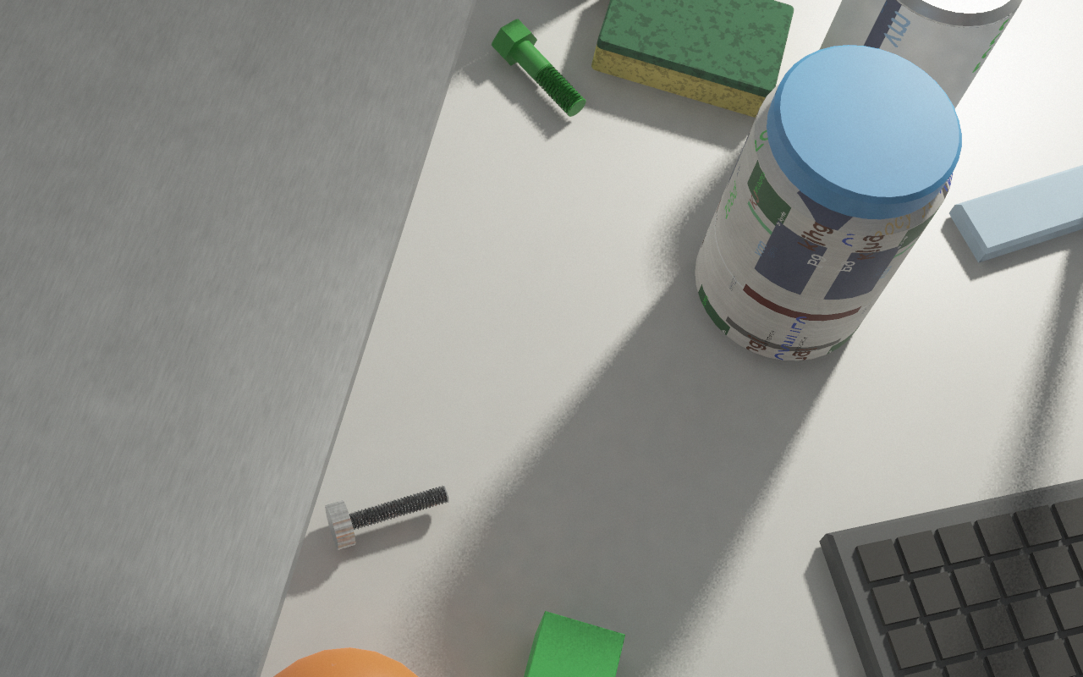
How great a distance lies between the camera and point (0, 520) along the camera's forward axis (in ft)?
4.067

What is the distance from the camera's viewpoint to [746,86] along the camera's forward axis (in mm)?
723

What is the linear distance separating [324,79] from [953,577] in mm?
1018

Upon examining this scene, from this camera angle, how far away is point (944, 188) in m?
0.590

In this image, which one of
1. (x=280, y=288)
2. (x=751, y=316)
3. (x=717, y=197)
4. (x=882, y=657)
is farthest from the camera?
(x=280, y=288)

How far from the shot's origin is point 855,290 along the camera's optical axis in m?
0.620

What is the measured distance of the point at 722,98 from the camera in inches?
28.98

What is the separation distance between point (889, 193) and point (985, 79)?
0.813 feet

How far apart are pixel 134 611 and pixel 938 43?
84.2 centimetres

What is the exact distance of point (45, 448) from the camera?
1273mm

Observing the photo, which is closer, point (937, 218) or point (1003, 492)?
point (1003, 492)

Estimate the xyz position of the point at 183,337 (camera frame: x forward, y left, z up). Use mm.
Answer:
(1338, 327, 1)

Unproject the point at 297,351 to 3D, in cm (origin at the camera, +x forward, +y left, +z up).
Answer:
(134.6, 22.4, -1.2)

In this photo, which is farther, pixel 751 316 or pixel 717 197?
pixel 717 197

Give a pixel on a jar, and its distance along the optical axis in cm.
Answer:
(827, 200), 56.9 cm

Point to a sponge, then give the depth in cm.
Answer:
(697, 47), 72.9 cm

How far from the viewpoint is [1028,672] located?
1.995 feet

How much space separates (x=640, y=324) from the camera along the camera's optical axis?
26.80 inches

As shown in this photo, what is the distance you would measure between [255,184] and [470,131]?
746mm
